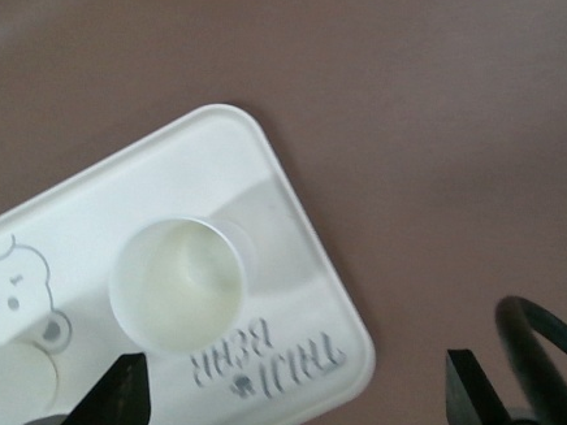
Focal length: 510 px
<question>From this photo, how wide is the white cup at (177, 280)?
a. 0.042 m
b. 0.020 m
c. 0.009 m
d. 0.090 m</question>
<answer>d. 0.090 m</answer>
